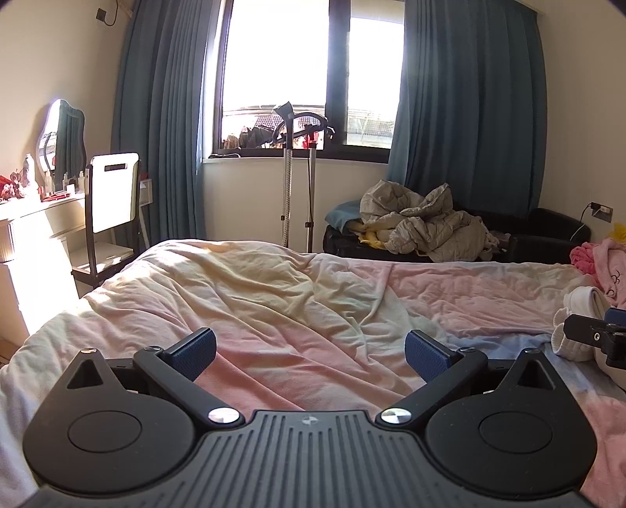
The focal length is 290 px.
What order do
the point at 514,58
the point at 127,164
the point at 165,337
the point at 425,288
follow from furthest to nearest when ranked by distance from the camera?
1. the point at 514,58
2. the point at 127,164
3. the point at 425,288
4. the point at 165,337

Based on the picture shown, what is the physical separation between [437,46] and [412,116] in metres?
0.56

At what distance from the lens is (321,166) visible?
5.764 ft

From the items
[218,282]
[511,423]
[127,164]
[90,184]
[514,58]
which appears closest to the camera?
[511,423]

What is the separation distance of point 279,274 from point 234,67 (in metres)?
1.85

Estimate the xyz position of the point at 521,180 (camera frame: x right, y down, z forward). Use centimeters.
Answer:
(151.6, -58.0, 164.0)

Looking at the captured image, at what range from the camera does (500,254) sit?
1347 millimetres

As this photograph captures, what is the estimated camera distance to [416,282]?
61.0 cm

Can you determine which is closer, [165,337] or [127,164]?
[165,337]

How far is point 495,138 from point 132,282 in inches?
82.16

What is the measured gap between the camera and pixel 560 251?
3.477 ft

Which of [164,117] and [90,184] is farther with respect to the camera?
[164,117]

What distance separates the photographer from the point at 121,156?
1080mm

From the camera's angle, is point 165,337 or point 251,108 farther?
point 251,108

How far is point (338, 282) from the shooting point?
0.55m

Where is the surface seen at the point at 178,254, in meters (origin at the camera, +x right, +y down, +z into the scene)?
(-0.283, -0.016, 0.589)

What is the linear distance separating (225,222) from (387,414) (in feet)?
6.20

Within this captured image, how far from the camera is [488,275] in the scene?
66.5 cm

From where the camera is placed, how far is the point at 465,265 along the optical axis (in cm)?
71.3

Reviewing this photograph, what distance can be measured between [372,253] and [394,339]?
933 mm

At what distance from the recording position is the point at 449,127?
5.034 feet

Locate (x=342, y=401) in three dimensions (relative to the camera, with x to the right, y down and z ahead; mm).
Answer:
(35, 151, 290)

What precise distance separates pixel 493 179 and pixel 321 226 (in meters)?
1.23
